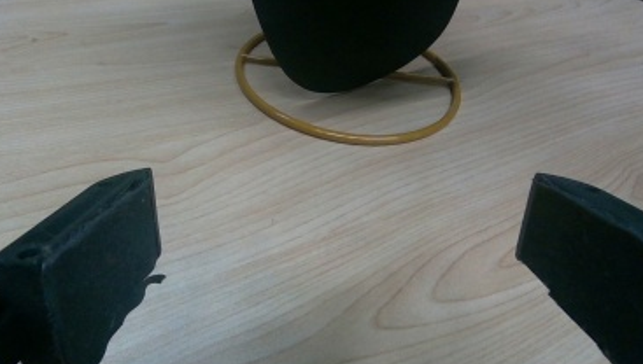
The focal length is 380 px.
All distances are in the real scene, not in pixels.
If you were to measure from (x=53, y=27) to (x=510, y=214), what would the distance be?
33.8 centimetres

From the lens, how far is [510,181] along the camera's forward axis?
21.6 centimetres

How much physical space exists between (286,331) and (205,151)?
0.106 metres

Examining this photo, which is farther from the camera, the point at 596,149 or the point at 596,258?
the point at 596,149

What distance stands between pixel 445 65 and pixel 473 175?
0.116 meters

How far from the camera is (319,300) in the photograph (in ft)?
0.496

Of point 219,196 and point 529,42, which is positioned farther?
point 529,42

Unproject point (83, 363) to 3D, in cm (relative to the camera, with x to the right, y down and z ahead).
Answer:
(-4.1, 3.1, 6.4)

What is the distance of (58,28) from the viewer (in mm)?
273

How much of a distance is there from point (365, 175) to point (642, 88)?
0.273m

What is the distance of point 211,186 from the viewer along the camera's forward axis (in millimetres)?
185

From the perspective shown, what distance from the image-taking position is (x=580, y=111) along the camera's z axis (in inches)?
11.05

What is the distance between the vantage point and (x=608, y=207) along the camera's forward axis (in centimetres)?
7.3

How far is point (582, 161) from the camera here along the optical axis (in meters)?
0.237

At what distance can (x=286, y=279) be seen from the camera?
15.6 cm

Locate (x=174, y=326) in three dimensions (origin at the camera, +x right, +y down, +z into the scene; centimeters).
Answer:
(-5.4, 5.3, 13.6)

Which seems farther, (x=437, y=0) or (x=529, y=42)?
(x=529, y=42)
